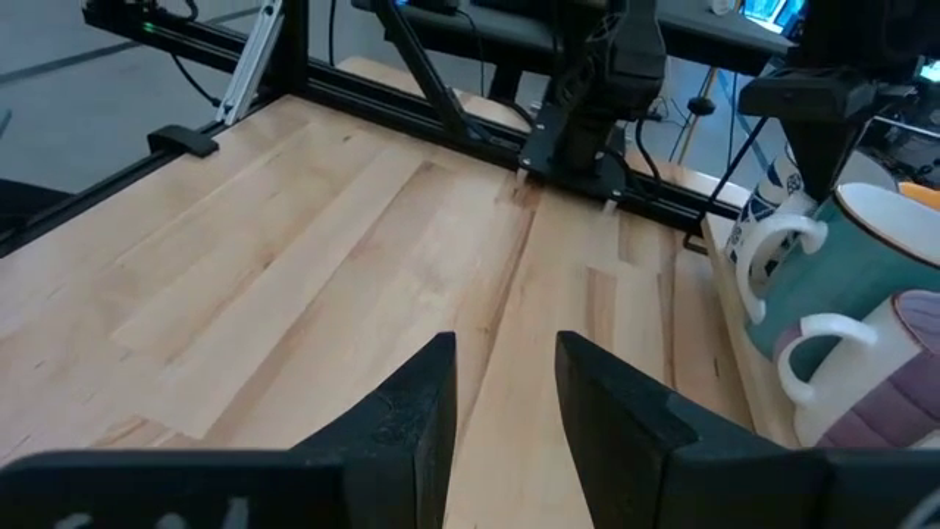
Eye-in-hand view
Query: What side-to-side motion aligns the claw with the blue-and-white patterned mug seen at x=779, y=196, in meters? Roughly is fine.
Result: Something like 0.24m right.
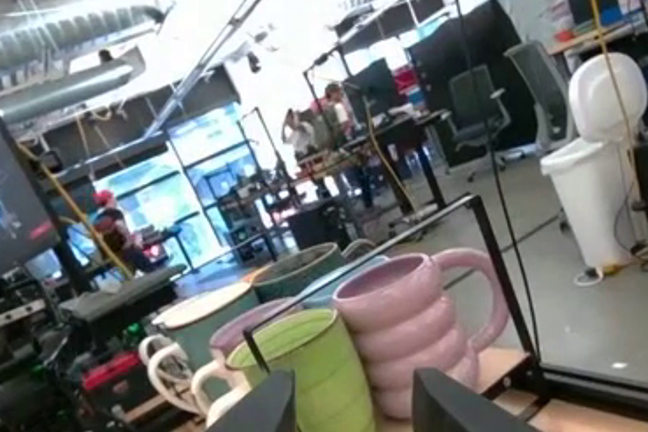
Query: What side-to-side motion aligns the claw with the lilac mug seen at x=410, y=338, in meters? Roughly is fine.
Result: Something like 0.06m right.
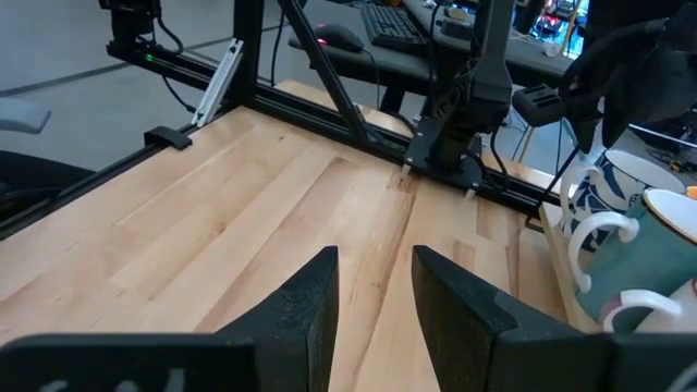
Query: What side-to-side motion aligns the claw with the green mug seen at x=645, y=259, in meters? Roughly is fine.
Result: Something like 0.25m right.
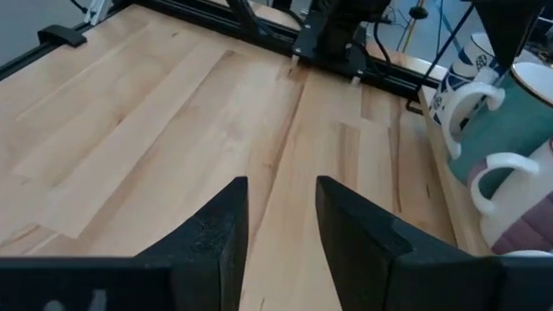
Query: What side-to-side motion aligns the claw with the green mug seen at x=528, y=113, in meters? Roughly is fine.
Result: Something like 0.24m right.
